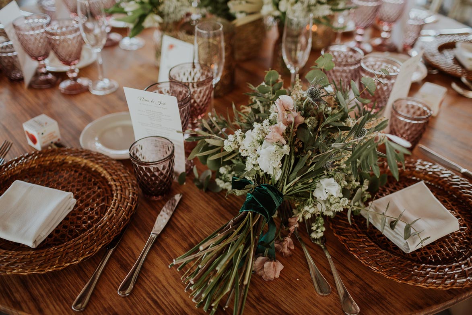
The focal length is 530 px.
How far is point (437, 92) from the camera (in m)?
1.291
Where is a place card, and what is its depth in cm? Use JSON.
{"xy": [157, 119], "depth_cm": 101.1}
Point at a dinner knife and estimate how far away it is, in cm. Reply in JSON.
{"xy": [151, 240], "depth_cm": 93.8}
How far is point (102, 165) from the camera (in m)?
1.038
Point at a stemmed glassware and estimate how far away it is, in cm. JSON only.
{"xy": [68, 52], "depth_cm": 130.2}
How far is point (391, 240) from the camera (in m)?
0.925
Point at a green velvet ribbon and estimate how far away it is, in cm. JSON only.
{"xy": [262, 207], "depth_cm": 87.6}
